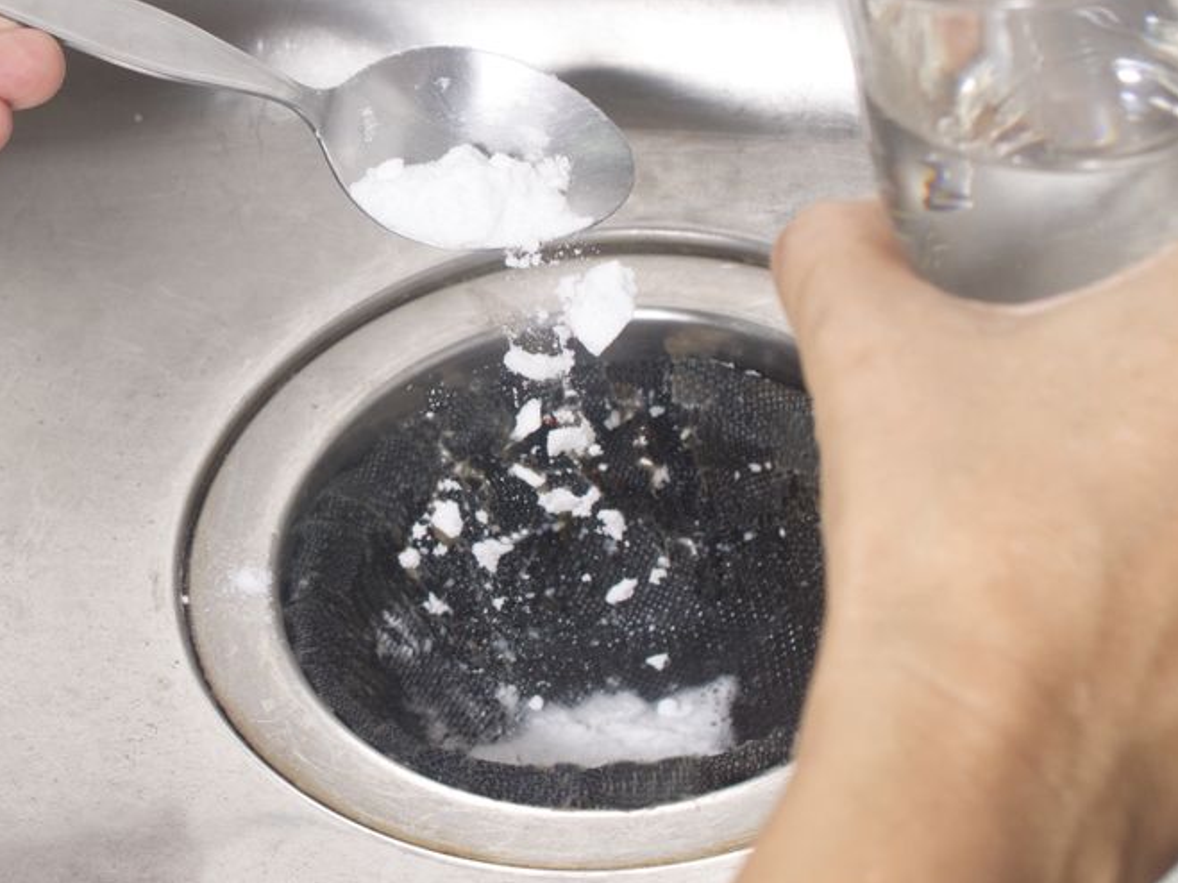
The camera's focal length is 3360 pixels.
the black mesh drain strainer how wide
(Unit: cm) Approximately 10.2 cm.
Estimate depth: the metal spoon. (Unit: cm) Approximately 66.7 cm.
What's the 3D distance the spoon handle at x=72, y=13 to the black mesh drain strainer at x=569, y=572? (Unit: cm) Approximately 14.1 cm.
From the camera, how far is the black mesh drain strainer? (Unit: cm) Approximately 63.5 cm.
